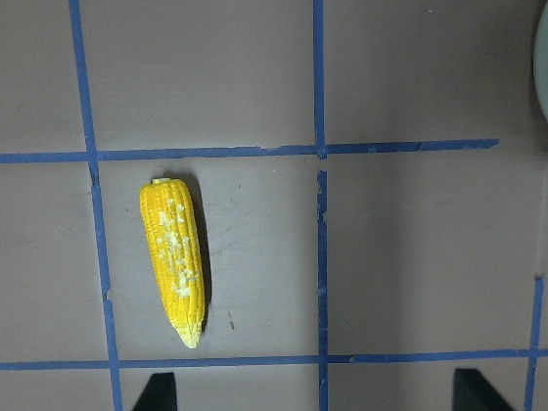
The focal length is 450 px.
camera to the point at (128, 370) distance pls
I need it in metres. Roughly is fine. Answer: 0.52 metres, roughly.
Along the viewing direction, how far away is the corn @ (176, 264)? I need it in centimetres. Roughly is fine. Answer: Maybe 46 centimetres.
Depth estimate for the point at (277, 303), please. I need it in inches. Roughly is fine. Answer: It's roughly 20 inches from the lens.
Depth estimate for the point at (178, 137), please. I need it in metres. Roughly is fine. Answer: Roughly 0.47 metres from the viewpoint.
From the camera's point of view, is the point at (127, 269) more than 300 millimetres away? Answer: Yes.
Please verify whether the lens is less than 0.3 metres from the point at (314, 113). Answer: No.
